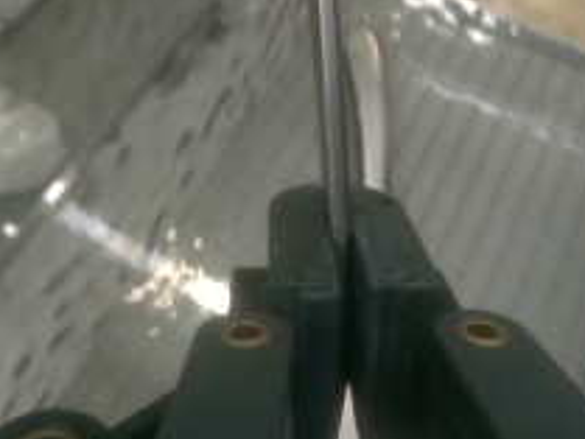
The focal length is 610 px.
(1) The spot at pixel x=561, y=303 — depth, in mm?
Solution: 216 mm
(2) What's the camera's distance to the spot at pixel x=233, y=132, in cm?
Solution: 23.4 cm
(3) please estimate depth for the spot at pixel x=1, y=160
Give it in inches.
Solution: 7.4 in
